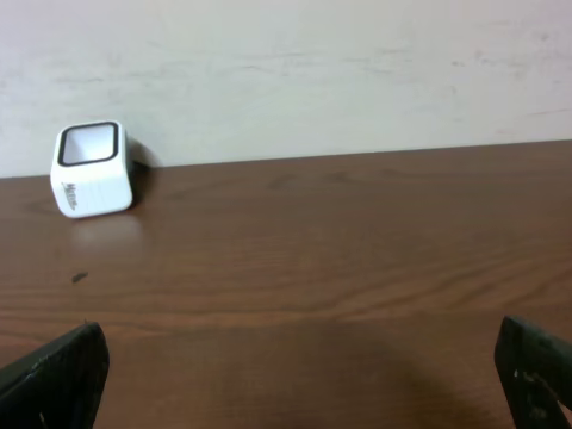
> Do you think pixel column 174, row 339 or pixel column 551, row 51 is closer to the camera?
Pixel column 174, row 339.
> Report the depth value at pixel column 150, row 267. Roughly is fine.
394 millimetres.
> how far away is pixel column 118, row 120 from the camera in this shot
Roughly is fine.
572 millimetres.
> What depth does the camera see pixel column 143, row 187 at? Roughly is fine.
551 millimetres.
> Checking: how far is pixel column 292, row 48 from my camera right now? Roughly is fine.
525 millimetres.
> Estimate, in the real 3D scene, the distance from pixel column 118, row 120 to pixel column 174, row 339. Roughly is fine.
386 millimetres.
